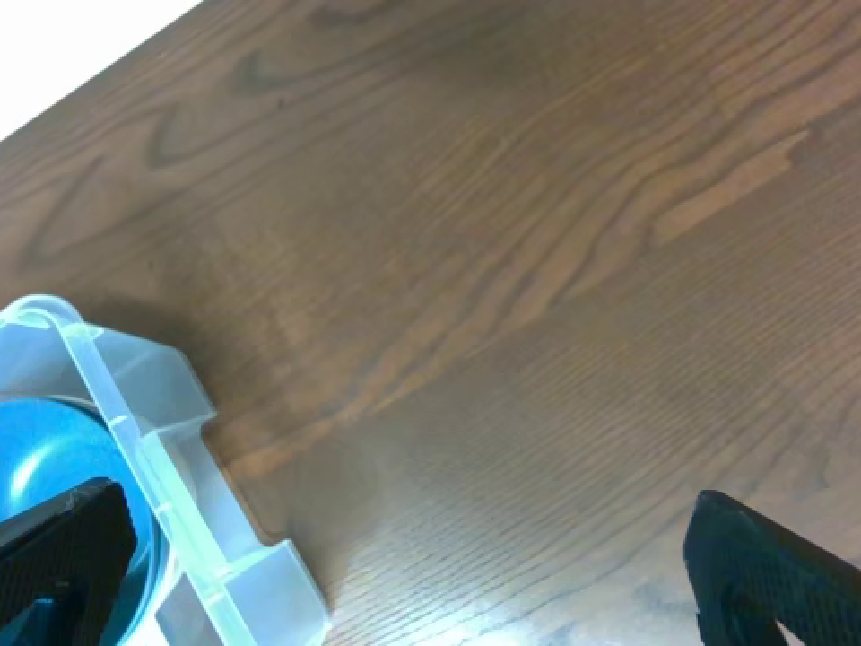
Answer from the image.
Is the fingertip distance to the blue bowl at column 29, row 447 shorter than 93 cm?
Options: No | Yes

Yes

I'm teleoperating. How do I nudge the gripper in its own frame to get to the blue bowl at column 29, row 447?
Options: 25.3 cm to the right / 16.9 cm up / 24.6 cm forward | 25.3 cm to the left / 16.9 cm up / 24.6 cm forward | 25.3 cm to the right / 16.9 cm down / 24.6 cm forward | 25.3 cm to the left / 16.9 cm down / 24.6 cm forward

25.3 cm to the left / 16.9 cm down / 24.6 cm forward

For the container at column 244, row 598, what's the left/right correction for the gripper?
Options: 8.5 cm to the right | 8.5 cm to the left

8.5 cm to the left

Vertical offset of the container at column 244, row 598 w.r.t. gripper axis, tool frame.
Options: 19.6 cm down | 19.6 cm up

19.6 cm down

